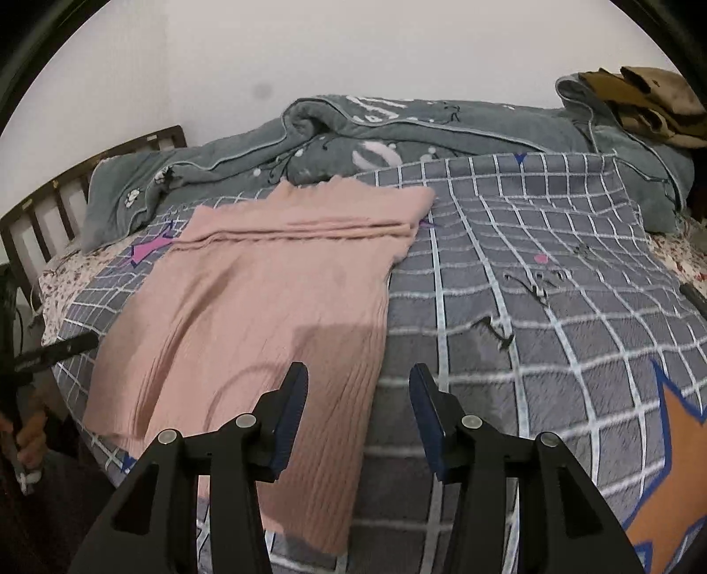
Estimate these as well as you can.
Straight-line distance, the surface at (x=358, y=253) to the surface at (x=419, y=448)?
~0.19 m

Given 0.2 m, is the surface at (x=180, y=253) nearer the camera than that?
No

Estimate the distance between the camera and the surface at (x=419, y=448).
Around 0.11 m.

So how far away from us is the surface at (x=396, y=351) in this picture?
Approximately 0.16 m.

What distance separates the surface at (x=228, y=84) from the camera?
Its depth is about 0.75 m.

checking depth order, the surface at (x=358, y=253) or the surface at (x=219, y=130) nearer the camera?
That's the surface at (x=358, y=253).

